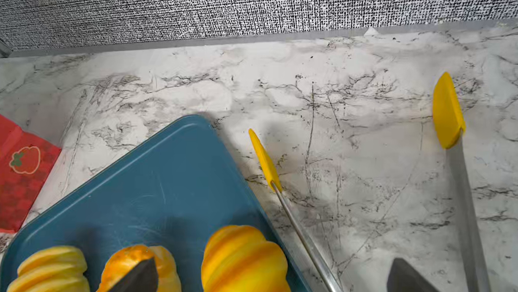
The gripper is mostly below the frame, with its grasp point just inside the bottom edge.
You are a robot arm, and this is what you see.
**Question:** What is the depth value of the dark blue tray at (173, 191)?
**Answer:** Around 11.1 inches

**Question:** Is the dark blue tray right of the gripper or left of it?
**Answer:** Left

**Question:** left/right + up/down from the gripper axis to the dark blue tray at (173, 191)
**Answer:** Left by 4.4 inches, down by 3.7 inches

